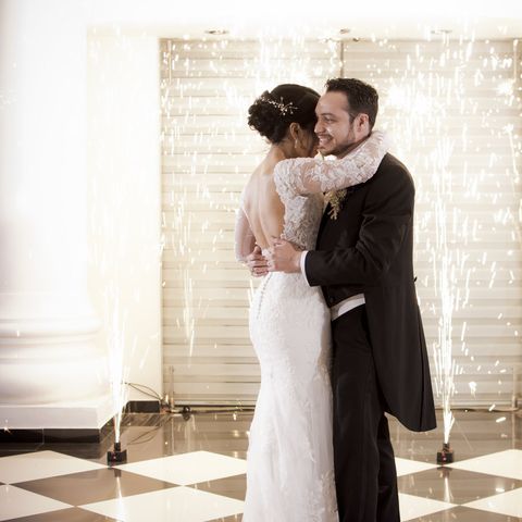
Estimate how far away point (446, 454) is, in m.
4.027
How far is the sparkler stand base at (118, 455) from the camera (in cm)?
408.6
